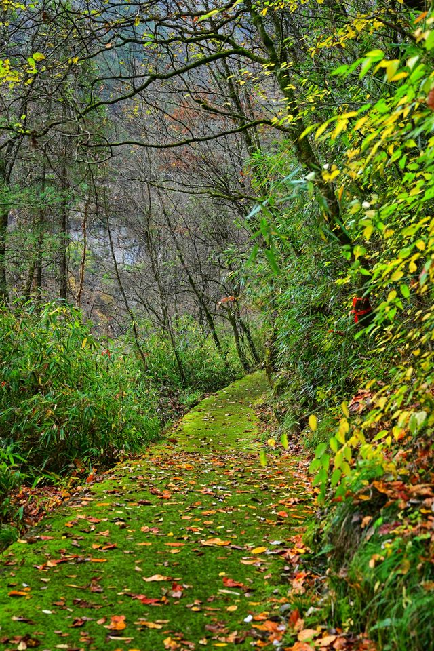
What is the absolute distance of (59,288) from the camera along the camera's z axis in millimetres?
10859

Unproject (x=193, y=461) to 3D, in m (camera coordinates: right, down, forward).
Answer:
(-0.28, 1.61, 5.54)

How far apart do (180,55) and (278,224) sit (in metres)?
12.5

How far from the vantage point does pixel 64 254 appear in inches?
382

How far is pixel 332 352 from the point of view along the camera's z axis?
17.0 ft

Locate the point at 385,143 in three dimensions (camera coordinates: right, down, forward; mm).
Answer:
(1000, -1080, 2771)

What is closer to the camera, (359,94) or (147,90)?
(359,94)

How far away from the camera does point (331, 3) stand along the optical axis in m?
5.46

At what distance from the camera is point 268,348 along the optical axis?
850 centimetres

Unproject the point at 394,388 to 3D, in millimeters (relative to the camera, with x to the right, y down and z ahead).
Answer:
(1175, 420, 3096)

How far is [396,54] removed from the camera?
171 inches

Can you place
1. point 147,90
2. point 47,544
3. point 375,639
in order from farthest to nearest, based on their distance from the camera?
1. point 147,90
2. point 47,544
3. point 375,639

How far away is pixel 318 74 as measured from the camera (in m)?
5.75

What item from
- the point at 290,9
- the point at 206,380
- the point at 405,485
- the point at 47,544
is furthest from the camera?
the point at 206,380

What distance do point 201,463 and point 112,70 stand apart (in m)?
10.7

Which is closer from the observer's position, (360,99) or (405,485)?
(405,485)

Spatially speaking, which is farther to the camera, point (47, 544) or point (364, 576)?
point (47, 544)

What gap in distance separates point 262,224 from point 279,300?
4.51m

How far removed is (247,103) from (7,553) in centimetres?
900

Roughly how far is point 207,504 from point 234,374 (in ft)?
34.6

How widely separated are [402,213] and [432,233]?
1.53 metres

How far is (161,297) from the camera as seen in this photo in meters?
12.2

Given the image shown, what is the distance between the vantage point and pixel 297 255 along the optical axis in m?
6.22
